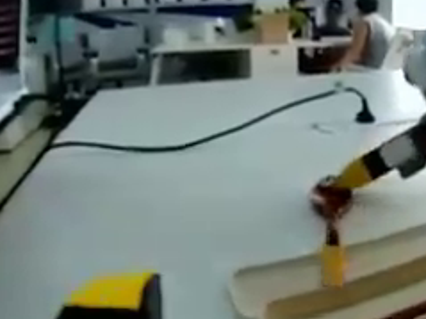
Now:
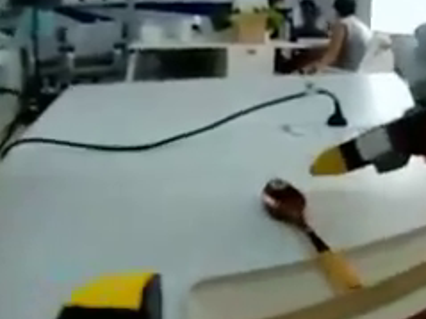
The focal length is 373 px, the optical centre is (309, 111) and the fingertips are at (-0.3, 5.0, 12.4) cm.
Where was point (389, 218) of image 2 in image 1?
[417, 209]
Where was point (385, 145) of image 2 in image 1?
[409, 150]
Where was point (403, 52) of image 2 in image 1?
[412, 56]
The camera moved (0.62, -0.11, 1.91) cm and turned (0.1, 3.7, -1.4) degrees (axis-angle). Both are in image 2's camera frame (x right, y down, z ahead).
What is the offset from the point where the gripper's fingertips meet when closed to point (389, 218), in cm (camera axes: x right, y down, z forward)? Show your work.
In image 1: (417, 209)
Lens distortion: small
With the camera's turn undone = (417, 209) rotated by (-0.1, -3.7, 1.4) degrees = (389, 210)
Shift in y = 210 - 218 = -8 px, too small to triangulate
Estimated depth ≈ 32.8 cm
Right of the camera ≈ 7.3 cm
Down from the camera ≈ 9.8 cm
Offset = (right, down, depth) - fingertips = (7.3, 9.8, 32.8) - (-0.3, 5.0, 12.4) = (7.6, 4.8, 20.4) cm
Would the fingertips close on that exact spot? no
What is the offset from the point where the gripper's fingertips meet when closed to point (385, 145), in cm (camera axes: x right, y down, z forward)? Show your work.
In image 1: (409, 150)
Lens distortion: small
With the camera's turn undone = (409, 150) rotated by (-0.1, -3.7, 1.4) degrees = (383, 152)
Shift in y = 152 - 145 = 7 px, too small to triangulate
Estimated depth ≈ 31.0 cm
Right of the camera = (x - centre x) × depth / focal length = (385 - 309) × 31.0 / 373 = 6.3 cm
Down from the camera = (y - centre y) × depth / focal length = (145 - 111) × 31.0 / 373 = 2.8 cm
Offset = (right, down, depth) - fingertips = (6.3, 2.8, 31.0) - (-0.3, 5.0, 12.4) = (6.6, -2.2, 18.6) cm
Would the fingertips close on that exact spot? no
